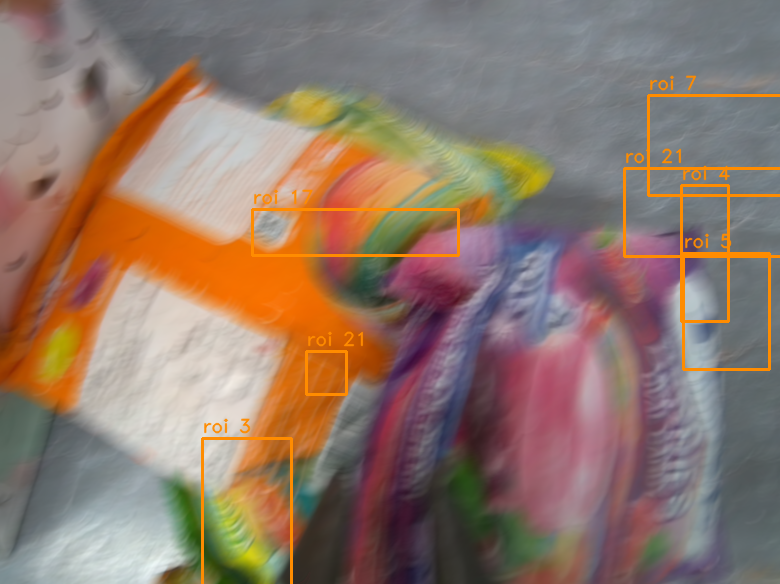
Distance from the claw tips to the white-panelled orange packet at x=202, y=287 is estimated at 7.8 cm.
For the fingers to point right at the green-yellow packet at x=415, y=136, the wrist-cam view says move up.
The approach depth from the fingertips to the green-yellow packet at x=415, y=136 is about 10.6 cm.
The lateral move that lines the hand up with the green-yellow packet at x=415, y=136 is 1.4 cm to the right.
